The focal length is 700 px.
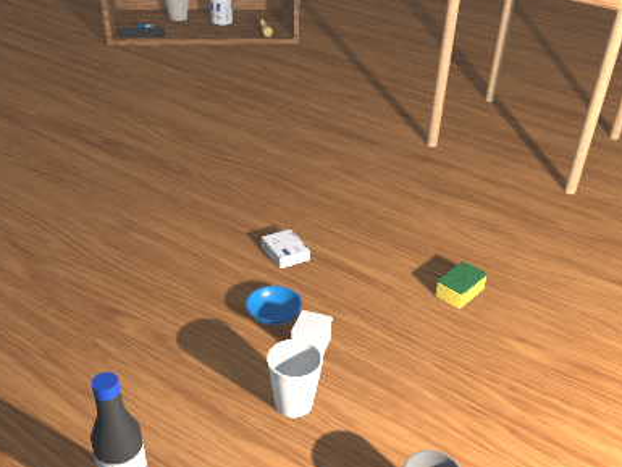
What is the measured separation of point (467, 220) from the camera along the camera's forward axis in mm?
1570

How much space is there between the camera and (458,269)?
1.349 metres

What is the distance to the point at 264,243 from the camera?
1.438 metres

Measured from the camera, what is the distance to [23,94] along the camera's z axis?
202.4 cm

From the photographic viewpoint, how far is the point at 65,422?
41.67 inches

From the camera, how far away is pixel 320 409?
1093mm

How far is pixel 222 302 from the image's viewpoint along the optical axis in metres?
1.303

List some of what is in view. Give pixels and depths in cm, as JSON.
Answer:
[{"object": "bottle", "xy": [118, 451], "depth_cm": 84.9}, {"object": "sponge", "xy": [461, 285], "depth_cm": 130.7}, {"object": "bowl", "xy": [273, 304], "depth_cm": 129.8}, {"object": "box", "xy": [285, 248], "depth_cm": 141.2}]

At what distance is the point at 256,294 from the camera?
1.291 meters
